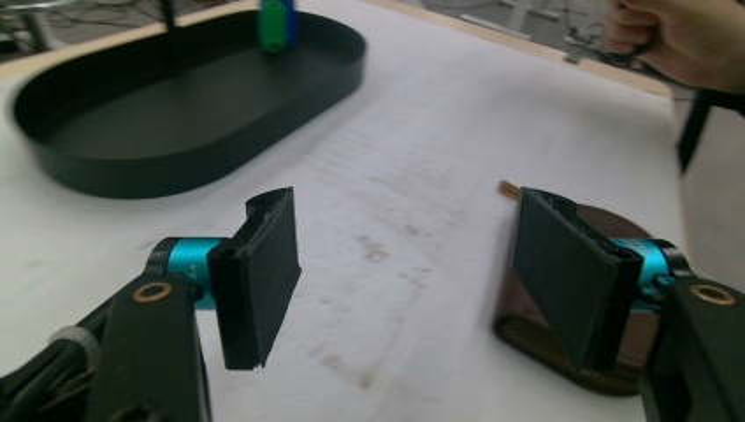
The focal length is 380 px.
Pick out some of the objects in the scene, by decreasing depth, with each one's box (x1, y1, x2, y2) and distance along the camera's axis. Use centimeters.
black oval tray: [14, 11, 365, 199], 29.8 cm
brown leather pouch: [494, 204, 657, 396], 17.3 cm

